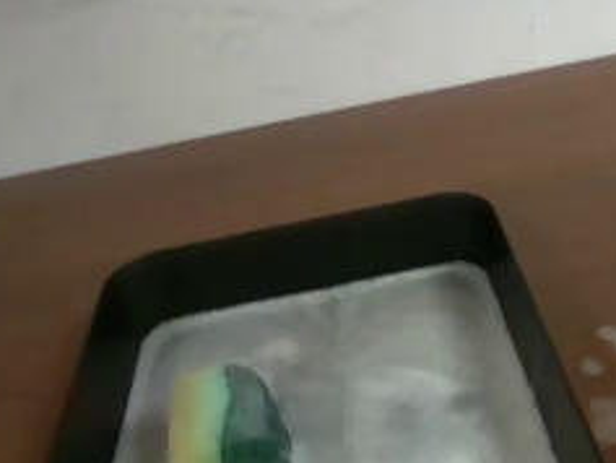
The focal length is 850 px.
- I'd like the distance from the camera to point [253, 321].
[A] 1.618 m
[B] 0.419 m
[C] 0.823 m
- [B] 0.419 m
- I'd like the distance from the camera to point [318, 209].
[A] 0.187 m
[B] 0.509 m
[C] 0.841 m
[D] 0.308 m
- [B] 0.509 m
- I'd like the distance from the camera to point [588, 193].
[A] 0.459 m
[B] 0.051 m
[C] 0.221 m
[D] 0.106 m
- [A] 0.459 m
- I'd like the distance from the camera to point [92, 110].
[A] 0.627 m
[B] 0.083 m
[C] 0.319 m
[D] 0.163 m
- [A] 0.627 m
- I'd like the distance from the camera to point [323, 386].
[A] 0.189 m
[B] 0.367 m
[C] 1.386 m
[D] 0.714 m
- [B] 0.367 m
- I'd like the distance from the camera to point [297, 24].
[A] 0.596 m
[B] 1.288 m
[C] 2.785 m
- [A] 0.596 m
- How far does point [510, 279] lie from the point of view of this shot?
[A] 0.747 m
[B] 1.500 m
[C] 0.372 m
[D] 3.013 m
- [C] 0.372 m
